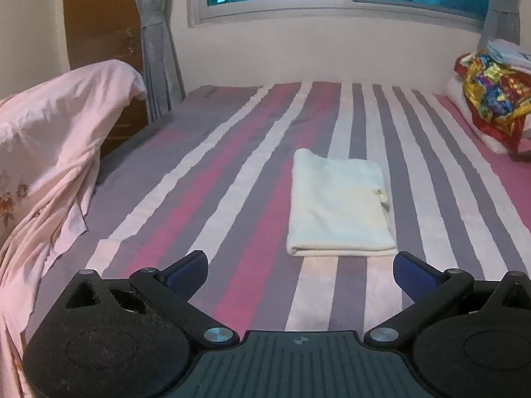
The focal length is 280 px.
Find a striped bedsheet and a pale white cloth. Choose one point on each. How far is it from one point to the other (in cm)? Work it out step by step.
Striped bedsheet: at (208, 184), depth ≈ 63.6 cm
Pale white cloth: at (338, 198), depth ≈ 52.7 cm
Offset in the image plane ≈ 28.9 cm
Depth offset = 63.6 − 52.7 = 10.9 cm
Distance = √(offset in the image plane² + depth offset²) = √(28.9² + 10.9²) = 30.9 cm
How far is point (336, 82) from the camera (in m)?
1.389
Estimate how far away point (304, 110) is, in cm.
104.8
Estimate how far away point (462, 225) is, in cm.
48.4
